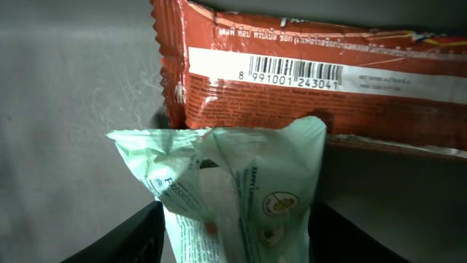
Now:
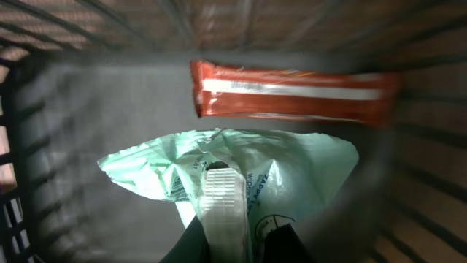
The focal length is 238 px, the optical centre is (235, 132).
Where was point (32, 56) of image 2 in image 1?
out of view
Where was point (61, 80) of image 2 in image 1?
out of view
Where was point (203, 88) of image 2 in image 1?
[190, 69]
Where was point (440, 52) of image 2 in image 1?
out of view
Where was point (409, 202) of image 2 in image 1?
out of view
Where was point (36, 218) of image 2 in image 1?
out of view
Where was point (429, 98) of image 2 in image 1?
out of view
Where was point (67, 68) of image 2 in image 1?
out of view
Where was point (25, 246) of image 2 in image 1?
out of view
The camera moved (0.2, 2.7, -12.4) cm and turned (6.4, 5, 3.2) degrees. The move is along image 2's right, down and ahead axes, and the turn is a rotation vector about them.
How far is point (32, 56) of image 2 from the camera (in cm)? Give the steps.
Match in image 1: out of view, so can't triangulate
Depth by eye: about 21.5 cm
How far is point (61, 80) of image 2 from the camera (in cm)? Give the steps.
Match in image 1: out of view, so can't triangulate
Depth by eye: about 22.8 cm
